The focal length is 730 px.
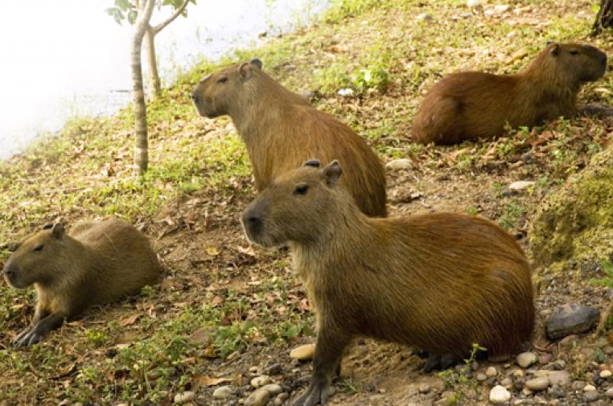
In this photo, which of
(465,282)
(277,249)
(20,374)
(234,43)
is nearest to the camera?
(465,282)

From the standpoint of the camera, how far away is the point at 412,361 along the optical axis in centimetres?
359

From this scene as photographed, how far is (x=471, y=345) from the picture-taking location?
10.7ft

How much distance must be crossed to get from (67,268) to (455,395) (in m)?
3.40

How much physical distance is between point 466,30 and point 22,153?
5.86m

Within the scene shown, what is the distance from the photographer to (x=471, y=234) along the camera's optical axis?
134 inches

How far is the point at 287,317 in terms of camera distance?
4427mm

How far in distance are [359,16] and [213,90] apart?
17.4ft

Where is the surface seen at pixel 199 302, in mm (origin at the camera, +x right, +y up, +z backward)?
(-736, -688, -5040)

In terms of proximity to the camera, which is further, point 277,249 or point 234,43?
point 234,43

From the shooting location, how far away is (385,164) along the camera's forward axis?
6.46m

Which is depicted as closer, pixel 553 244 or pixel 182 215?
pixel 553 244

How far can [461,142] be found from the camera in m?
6.60

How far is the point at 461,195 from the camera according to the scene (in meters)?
5.47

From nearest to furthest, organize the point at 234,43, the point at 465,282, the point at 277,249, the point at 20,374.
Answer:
the point at 465,282 → the point at 20,374 → the point at 277,249 → the point at 234,43

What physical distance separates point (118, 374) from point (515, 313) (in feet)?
7.27

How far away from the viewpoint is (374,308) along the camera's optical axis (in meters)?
3.34

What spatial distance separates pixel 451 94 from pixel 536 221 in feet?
9.42

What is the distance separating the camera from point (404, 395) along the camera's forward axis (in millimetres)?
3148

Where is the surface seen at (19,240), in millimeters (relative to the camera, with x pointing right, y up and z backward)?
(-2493, -329, -6348)

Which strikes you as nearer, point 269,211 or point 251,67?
point 269,211

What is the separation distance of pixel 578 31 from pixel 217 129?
4148 millimetres

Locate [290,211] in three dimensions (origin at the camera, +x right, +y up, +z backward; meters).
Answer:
(-0.07, -0.04, -3.38)
